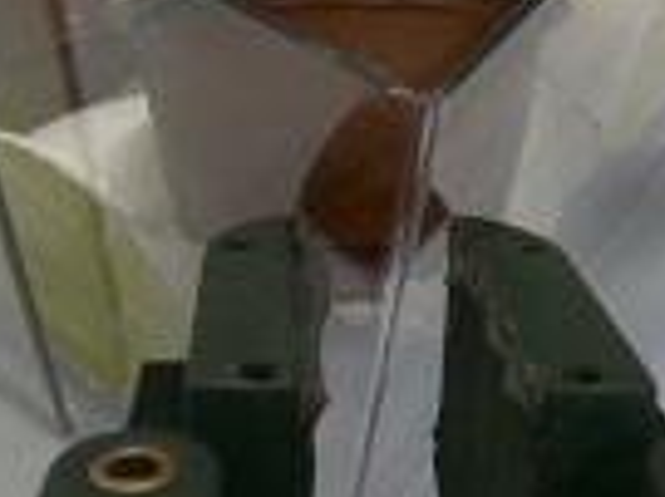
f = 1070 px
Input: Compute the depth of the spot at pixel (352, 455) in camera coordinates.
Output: The spot at pixel (352, 455) sits 135 mm from the camera.
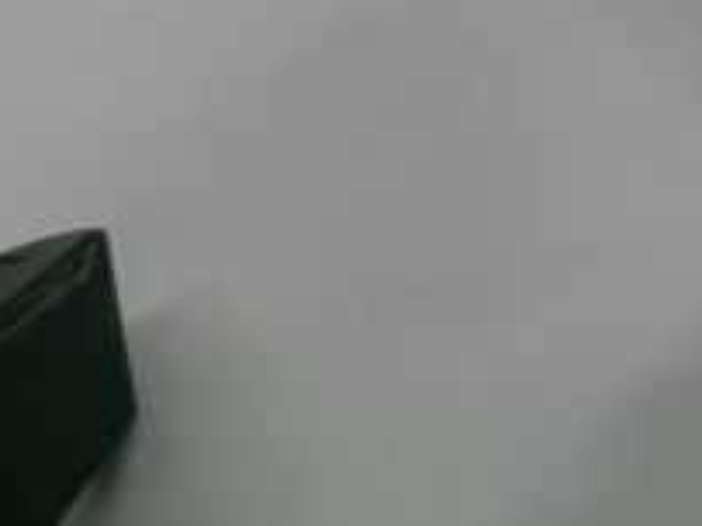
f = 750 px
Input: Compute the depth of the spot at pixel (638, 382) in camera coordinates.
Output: The spot at pixel (638, 382) sits 96 mm from the camera.
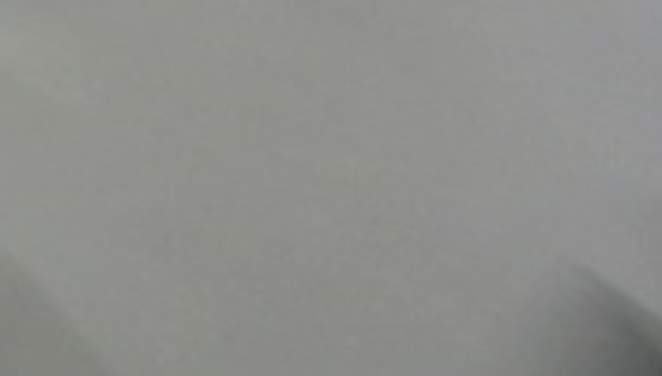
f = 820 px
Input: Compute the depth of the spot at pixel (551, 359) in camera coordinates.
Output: The spot at pixel (551, 359) sits 105 mm from the camera.
